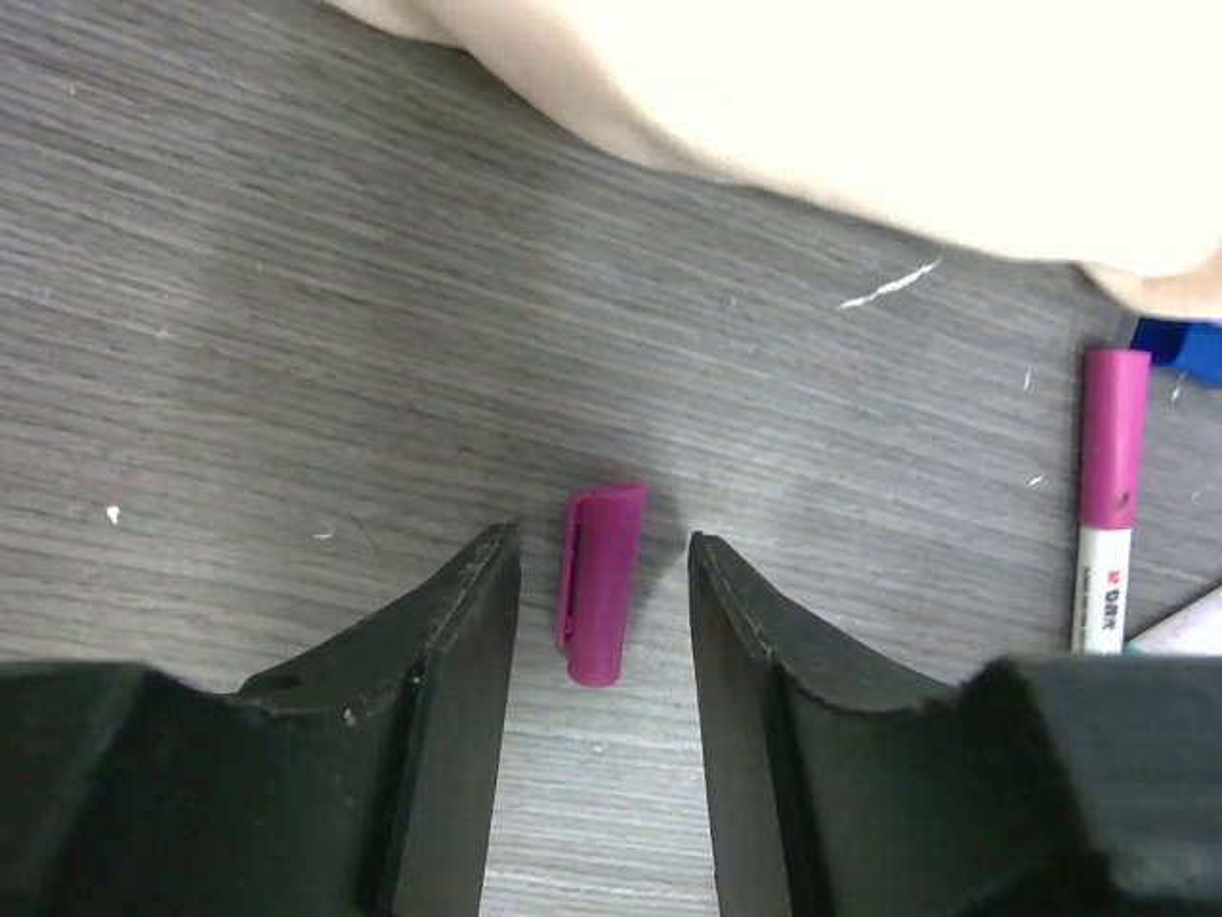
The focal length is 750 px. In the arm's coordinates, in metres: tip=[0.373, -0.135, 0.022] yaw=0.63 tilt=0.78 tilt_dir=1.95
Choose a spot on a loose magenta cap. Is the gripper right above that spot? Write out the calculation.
Loose magenta cap: pixel (602, 608)
Spot straight below the gripper: (600, 546)
Offset right in the picture ≈ 0.000 m
Offset up in the picture ≈ -0.012 m
Picture right, in the arm's axes = (cos(yaw), sin(yaw)) = (cos(0.63), sin(0.63)) = (0.808, 0.589)
Picture up, in the arm's axes = (-sin(yaw), cos(yaw)) = (-0.589, 0.808)
Move = offset right · picture right + offset up · picture up = 0.000 · (0.808, 0.589) + (-0.012) · (-0.589, 0.808) = (0.007, -0.010) m
Goal = tip + move = (0.373, -0.135) + (0.007, -0.010) = (0.380, -0.145) m
Distance to move = √(0.007² + (-0.010)²) = 0.012 m
Lined up (within 0.02 m)? 0.012 < 0.02, so yes
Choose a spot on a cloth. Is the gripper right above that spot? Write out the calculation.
Cloth: pixel (860, 98)
Spot straight below the gripper: (600, 546)
Offset right in the picture ≈ 0.034 m
Offset up in the picture ≈ 0.078 m
Picture right, in the arm's axes = (cos(yaw), sin(yaw)) = (cos(0.63), sin(0.63)) = (0.808, 0.589)
Picture up, in the arm's axes = (-sin(yaw), cos(yaw)) = (-0.589, 0.808)
Move = offset right · picture right + offset up · picture up = 0.034 · (0.808, 0.589) + 0.078 · (-0.589, 0.808) = (-0.018, 0.083) m
Goal = tip + move = (0.373, -0.135) + (-0.018, 0.083) = (0.355, -0.052) m
Distance to move = √((-0.018)² + 0.083²) = 0.085 m
Lined up (within 0.02 m)? 0.085 ≥ 0.02, so no
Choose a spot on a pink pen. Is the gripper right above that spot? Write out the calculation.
Pink pen: pixel (1106, 501)
Spot straight below the gripper: (600, 546)
Offset right in the picture ≈ 0.118 m
Offset up in the picture ≈ 0.006 m
Picture right, in the arm's axes = (cos(yaw), sin(yaw)) = (cos(0.63), sin(0.63)) = (0.808, 0.589)
Picture up, in the arm's axes = (-sin(yaw), cos(yaw)) = (-0.589, 0.808)
Move = offset right · picture right + offset up · picture up = 0.118 · (0.808, 0.589) + 0.006 · (-0.589, 0.808) = (0.092, 0.074) m
Goal = tip + move = (0.373, -0.135) + (0.092, 0.074) = (0.465, -0.061) m
Distance to move = √(0.092² + 0.074²) = 0.118 m
Lined up (within 0.02 m)? 0.118 ≥ 0.02, so no
